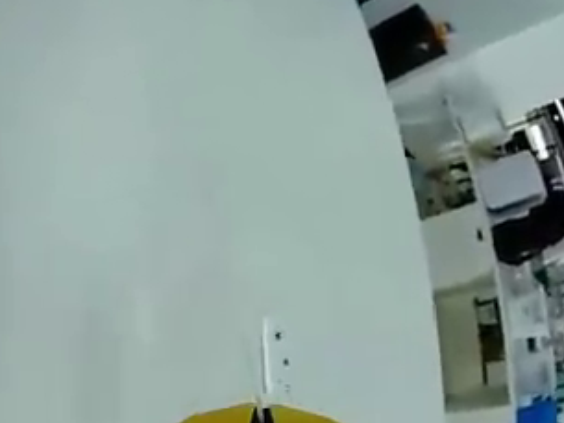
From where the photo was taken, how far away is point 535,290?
1857 millimetres

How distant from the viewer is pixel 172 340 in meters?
0.341

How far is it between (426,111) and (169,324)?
2.705 metres

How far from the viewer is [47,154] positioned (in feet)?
0.972

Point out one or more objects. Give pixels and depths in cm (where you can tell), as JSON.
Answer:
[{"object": "tabletop", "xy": [36, 205], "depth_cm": 27.6}, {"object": "clear plastic zip bag", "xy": [272, 353]}]

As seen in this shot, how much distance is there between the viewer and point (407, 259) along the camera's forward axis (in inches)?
33.32

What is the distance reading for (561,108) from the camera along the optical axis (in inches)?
205.07

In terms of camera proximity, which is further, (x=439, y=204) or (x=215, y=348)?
(x=439, y=204)

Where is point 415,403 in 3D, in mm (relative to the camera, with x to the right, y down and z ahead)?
(272, 383, 687)

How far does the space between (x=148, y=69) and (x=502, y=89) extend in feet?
9.216

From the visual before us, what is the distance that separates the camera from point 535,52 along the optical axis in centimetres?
214.6

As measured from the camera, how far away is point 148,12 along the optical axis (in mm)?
449

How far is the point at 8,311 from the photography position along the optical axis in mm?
233

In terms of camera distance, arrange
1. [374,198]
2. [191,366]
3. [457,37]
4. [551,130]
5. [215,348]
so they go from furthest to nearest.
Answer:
[551,130] → [457,37] → [374,198] → [215,348] → [191,366]

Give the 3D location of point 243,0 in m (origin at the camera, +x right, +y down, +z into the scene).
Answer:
(-0.067, -0.393, 0.652)

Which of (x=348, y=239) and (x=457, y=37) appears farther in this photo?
(x=457, y=37)

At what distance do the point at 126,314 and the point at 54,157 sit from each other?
154 millimetres

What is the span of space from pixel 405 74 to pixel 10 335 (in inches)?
103.15
